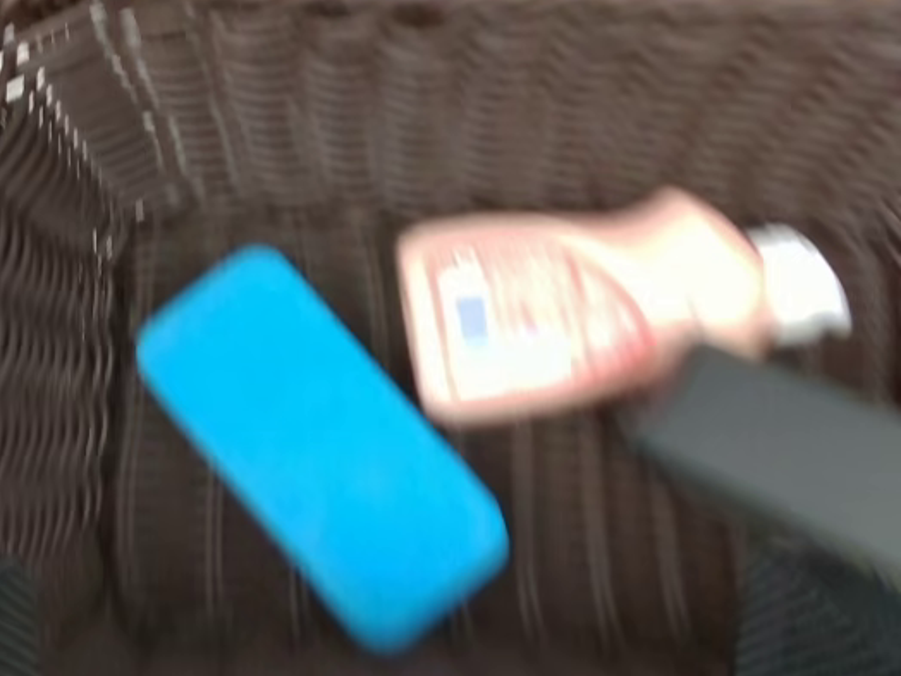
Q: Gust hitting the dark pump bottle at pixel 781,441 on its outward-facing side: would it move left or right in the photo?
A: left
Q: In the camera's view, which direction should the gripper travel to reach the pink bottle at pixel 575,310, right or left?
A: right
Q: If this photo were turned upside down, which would then appear lower in it: the blue block at pixel 318,448 or the pink bottle at pixel 575,310?
A: the pink bottle
Q: Is it wrong to say that the dark pump bottle at pixel 781,441 sits right of the pink bottle at pixel 575,310 from the camera's point of view?
A: no
